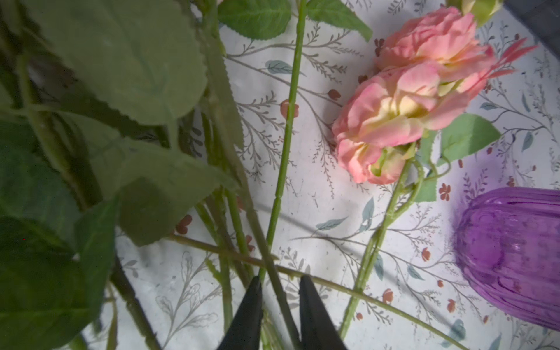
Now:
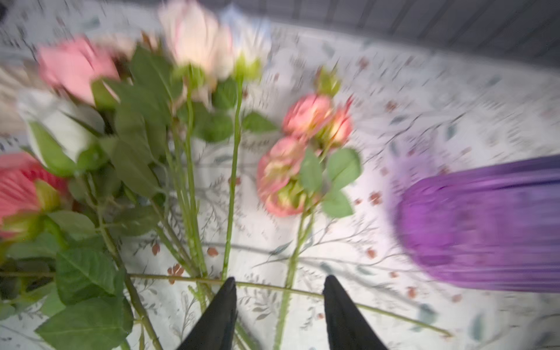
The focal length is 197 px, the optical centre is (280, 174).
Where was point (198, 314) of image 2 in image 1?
[205, 290]
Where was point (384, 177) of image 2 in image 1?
[459, 170]
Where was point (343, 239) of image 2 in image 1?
[402, 231]
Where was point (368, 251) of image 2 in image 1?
[423, 252]
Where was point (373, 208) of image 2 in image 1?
[439, 203]
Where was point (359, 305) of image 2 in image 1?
[400, 311]
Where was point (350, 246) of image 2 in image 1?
[409, 241]
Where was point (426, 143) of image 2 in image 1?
[505, 145]
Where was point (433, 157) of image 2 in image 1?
[506, 164]
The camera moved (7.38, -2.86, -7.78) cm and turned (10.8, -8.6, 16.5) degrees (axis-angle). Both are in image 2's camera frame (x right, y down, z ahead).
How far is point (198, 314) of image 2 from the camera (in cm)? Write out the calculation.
In image 1: (205, 290)
Lens distortion: small, but non-square pixels can throw off triangulation
Depth ≈ 19.0 cm
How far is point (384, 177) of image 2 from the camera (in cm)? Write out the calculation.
In image 1: (459, 170)
Lens distortion: small
Without the rotation = (459, 170) rotated by (-10.8, 8.6, -16.5) degrees = (514, 146)
Shift in x = 514 - 384 = 130 px
Pixels from centre = 514 - 280 = 234 px
Depth = (focal length * move right - pixels from centre * move ahead) / shift = (197 * 7.38 - 234 * (-7.78)) / 130 = (1453.86 - (-1820.52)) / 130 = 3274.38 / 130 = 25.2 cm
